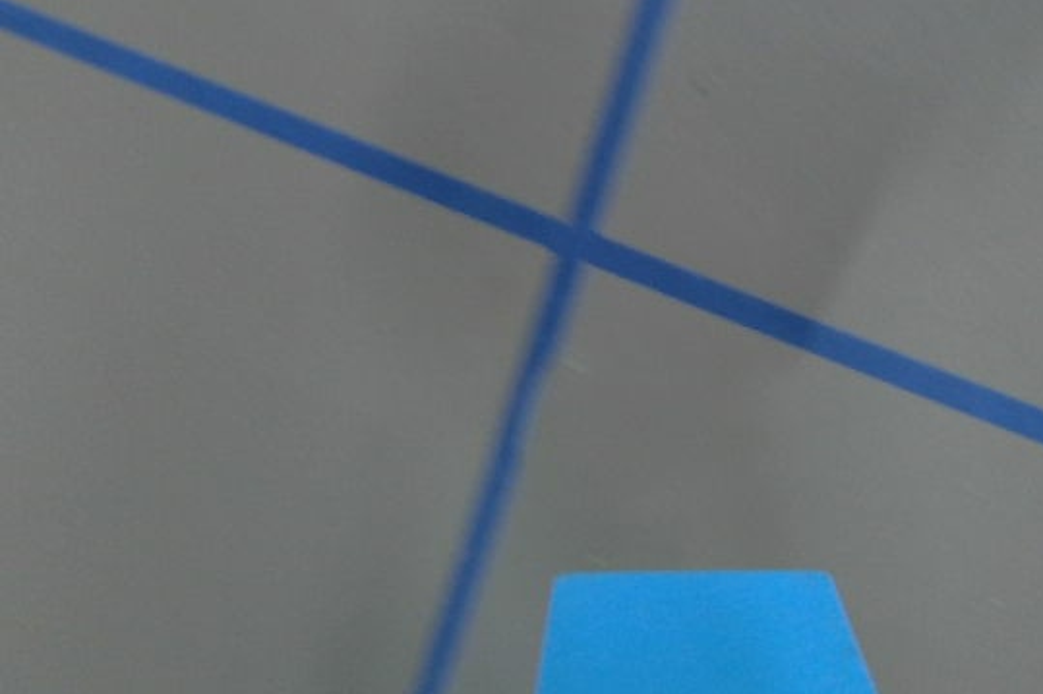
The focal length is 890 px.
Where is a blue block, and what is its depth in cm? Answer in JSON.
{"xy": [651, 654], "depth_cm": 13.4}
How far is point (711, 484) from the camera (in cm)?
29.0
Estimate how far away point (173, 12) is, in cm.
29.0
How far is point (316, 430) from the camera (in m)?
0.306
